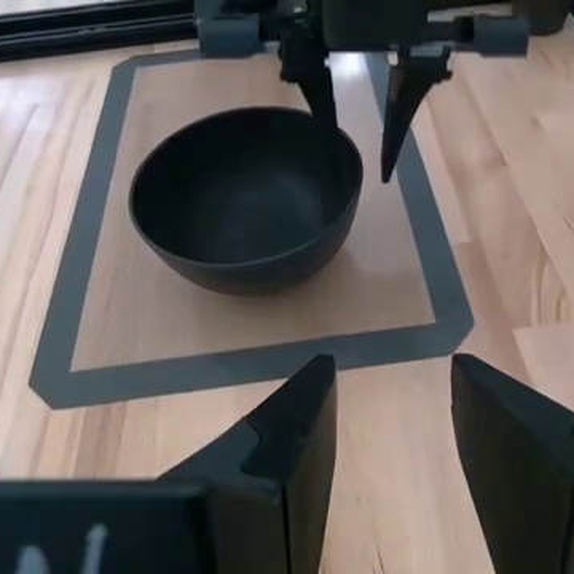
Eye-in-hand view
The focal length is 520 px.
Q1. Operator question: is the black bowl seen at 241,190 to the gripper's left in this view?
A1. Yes.

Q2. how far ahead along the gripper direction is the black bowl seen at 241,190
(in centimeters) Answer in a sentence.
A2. The along-axis distance from the fingertips to the black bowl seen at 241,190 works out to 28.5 cm.

